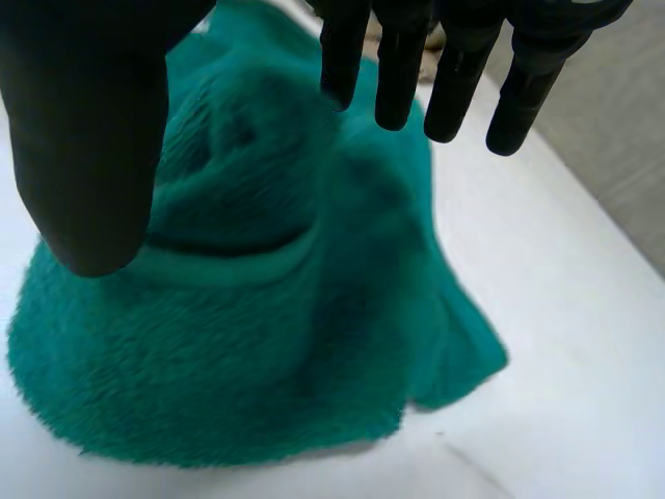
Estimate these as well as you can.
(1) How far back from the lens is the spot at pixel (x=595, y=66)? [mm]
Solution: Its depth is about 619 mm.
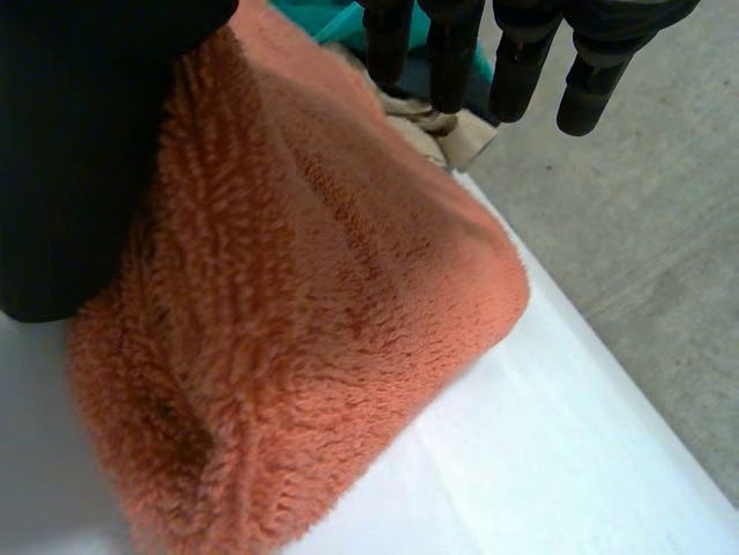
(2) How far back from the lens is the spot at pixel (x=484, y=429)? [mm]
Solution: Its depth is about 198 mm.
